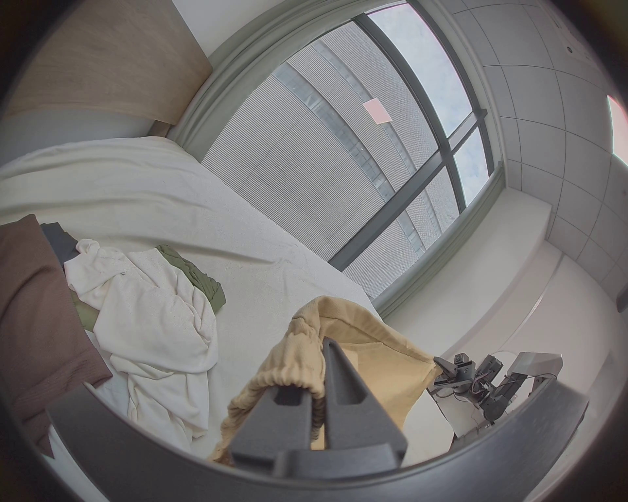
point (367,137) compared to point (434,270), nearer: point (367,137)
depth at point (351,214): 1.43 m
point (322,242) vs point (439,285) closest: point (322,242)
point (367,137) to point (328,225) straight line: 0.78 m
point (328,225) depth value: 1.42 m
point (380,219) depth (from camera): 1.44 m
